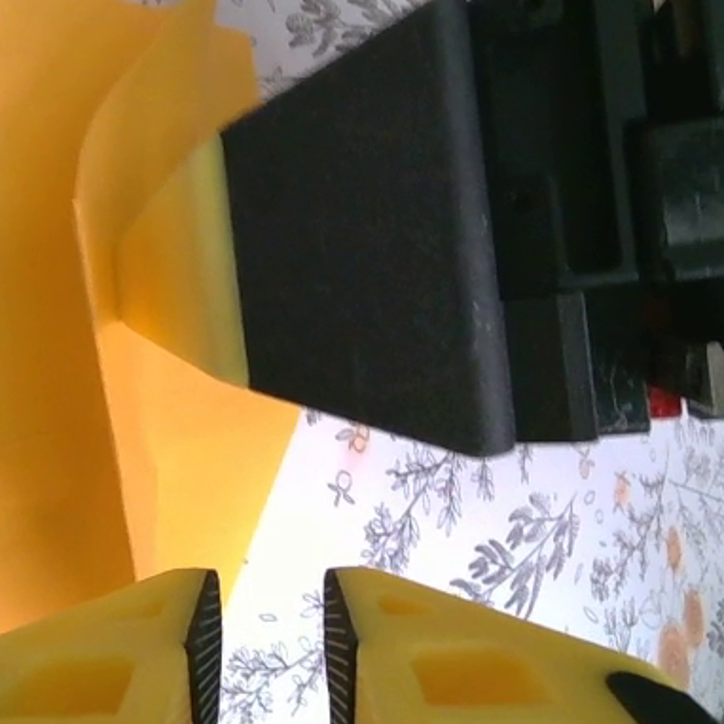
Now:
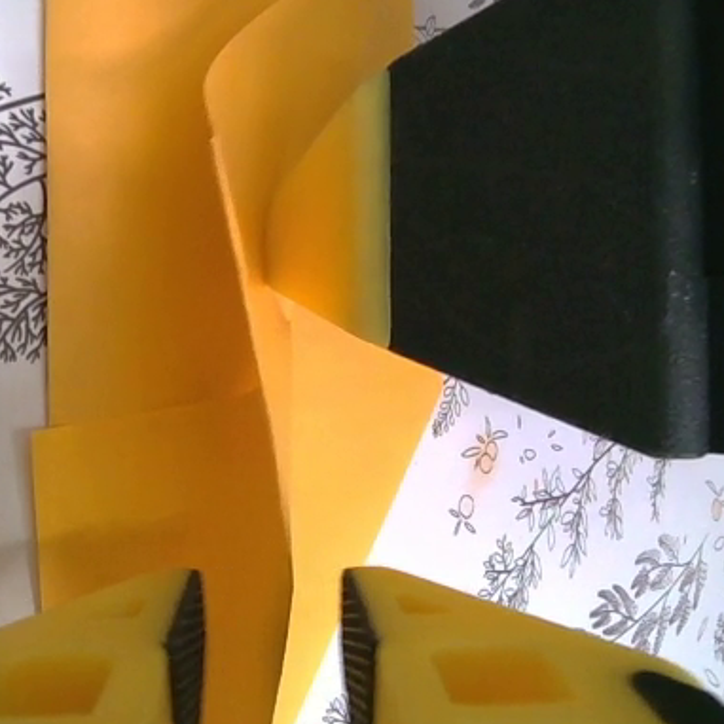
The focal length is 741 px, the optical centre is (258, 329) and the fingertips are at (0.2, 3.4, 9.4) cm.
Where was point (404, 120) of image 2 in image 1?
[241, 181]
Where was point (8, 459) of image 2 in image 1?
out of view
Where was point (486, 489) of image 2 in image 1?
[361, 465]
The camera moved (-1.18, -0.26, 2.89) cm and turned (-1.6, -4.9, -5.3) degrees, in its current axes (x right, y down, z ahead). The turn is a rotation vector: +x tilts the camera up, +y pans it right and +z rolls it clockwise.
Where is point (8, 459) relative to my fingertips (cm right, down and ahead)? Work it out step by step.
In image 1: out of view, so can't triangulate
Depth ≈ 10.5 cm
Right of the camera = (x - centre x) × depth / focal length = (8 - 258) × 10.5 / 741 = -3.5 cm
Down from the camera = (y - centre y) × depth / focal length = (459 - 329) × 10.5 / 741 = 1.8 cm
From the fingertips = (right, down, depth) - fingertips = (-3.5, 1.8, 10.5) - (0.2, 3.4, 9.4) = (-3.7, -1.6, 1.1) cm
Would closing now pinch that exact spot? no
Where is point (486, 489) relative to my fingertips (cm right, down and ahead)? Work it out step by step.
In image 1: (361, 465)
Lens distortion: small
Without the rotation = (361, 465) rotated by (1.6, 4.9, 5.3) degrees = (413, 458)
Parallax in x = 413 - 486 = -73 px
Pixels from centre = 413 - 258 = 155 px
Depth = (focal length × move right - pixels from centre × move ahead) / parallax = (741 × (-1.18) - 155 × 2.89) / (-73) = (-874.38 - 447.95) / (-73) = -1322.33 / (-73) = 18.1 cm
Right of the camera = (x - centre x) × depth / focal length = (486 - 258) × 18.1 / 741 = 5.6 cm
Down from the camera = (y - centre y) × depth / focal length = (489 - 329) × 18.1 / 741 = 3.9 cm
From the fingertips = (right, down, depth) - fingertips = (5.6, 3.9, 18.1) - (0.2, 3.4, 9.4) = (5.4, 0.5, 8.7) cm
Would closing now pinch that exact spot? no
